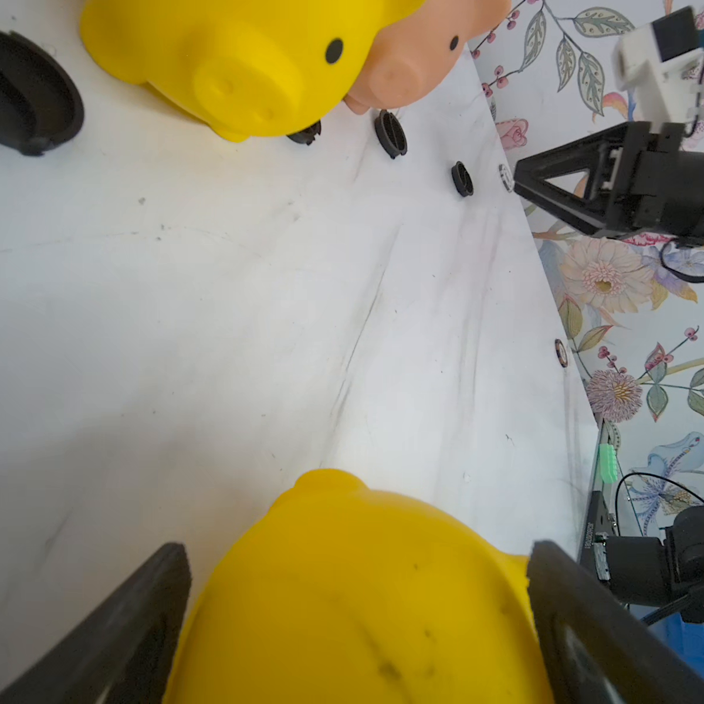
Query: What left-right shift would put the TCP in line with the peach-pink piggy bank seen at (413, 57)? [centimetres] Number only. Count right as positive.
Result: 3.0
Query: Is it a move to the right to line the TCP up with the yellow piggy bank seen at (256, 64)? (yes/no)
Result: no
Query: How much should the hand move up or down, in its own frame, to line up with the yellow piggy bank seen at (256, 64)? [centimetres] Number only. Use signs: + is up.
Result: 10.4
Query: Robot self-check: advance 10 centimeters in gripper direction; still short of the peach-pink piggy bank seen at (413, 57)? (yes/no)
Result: yes
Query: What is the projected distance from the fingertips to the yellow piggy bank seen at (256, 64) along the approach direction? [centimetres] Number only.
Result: 8.0
